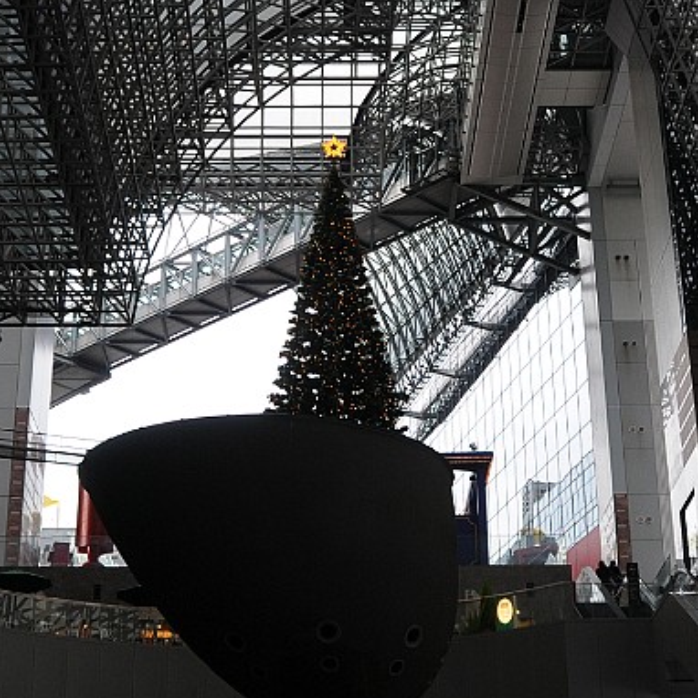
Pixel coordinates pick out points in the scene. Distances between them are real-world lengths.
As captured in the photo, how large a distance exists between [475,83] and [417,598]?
29.3 meters

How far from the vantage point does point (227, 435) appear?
19.5 m

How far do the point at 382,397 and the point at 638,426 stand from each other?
26.2 meters

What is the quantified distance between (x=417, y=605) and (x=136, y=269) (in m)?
32.7

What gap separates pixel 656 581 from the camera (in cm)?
3606

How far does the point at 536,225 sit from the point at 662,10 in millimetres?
21019

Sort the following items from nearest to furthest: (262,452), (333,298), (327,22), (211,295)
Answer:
(262,452) → (333,298) → (327,22) → (211,295)

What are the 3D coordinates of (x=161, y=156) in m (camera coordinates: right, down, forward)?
(-5.48, -5.64, 48.88)

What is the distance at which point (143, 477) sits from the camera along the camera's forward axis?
781 inches

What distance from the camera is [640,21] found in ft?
161

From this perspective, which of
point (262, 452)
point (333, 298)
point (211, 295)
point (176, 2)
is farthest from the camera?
point (211, 295)

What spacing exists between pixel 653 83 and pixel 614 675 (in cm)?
2256

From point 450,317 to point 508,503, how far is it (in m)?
8.82

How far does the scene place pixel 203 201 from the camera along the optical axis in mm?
63464

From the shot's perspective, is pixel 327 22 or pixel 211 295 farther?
pixel 211 295

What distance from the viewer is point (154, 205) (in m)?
51.0

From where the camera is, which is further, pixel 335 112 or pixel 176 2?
pixel 335 112

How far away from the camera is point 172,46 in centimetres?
4470

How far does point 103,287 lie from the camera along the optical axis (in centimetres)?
5283

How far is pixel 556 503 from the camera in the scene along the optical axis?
218 ft

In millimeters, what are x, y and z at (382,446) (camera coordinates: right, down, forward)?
(400, 1154, 19971)

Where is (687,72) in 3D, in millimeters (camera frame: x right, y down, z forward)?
(9031, -7374, 44498)

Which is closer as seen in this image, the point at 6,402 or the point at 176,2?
the point at 176,2
